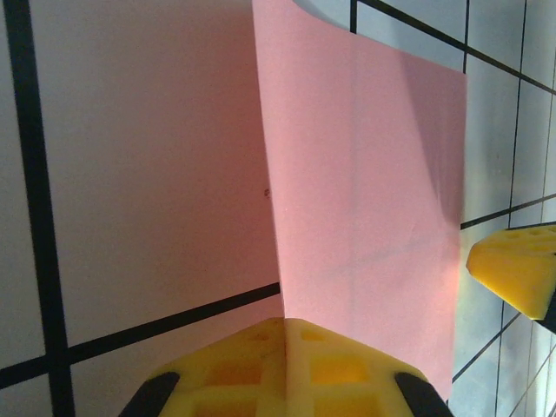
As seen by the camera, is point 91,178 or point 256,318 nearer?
point 91,178

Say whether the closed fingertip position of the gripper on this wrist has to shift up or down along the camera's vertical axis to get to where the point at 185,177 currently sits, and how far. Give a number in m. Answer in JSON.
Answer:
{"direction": "up", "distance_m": 0.042}

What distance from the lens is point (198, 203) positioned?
9.0 centimetres

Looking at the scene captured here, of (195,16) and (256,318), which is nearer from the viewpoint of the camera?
(195,16)

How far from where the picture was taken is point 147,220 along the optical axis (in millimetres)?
81

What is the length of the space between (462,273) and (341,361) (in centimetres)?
17.5

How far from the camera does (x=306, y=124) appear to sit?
0.112m

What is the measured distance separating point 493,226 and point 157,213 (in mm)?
241

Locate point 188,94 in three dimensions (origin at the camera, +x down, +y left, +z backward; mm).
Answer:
(-29, 22, -85)

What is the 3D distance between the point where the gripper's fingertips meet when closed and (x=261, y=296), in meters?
0.016

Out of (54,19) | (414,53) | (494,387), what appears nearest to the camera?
(54,19)

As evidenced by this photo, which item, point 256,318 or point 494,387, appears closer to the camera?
point 256,318

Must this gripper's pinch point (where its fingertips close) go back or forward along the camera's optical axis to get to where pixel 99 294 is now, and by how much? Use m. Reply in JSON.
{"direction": "back", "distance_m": 0.018}

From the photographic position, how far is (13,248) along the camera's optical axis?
6.5cm

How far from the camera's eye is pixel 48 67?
66 millimetres

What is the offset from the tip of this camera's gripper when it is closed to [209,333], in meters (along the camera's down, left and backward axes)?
(0.000, 0.020, -0.002)

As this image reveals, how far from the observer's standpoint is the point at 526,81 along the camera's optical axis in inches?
10.33

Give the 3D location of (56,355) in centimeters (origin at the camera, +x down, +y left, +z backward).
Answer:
(3.1, 4.6, -7.2)

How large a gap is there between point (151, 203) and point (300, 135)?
0.173 feet

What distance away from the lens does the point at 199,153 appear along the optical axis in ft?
0.291

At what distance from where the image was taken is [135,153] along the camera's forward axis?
78 mm

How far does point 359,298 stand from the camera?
142 millimetres

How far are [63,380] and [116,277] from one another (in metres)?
0.024

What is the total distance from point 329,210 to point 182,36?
7.2 centimetres

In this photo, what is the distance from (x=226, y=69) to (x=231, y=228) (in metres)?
0.043

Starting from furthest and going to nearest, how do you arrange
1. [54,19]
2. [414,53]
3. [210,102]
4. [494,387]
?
1. [494,387]
2. [414,53]
3. [210,102]
4. [54,19]

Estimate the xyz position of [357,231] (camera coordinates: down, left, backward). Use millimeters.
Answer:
(8, -32, -136)
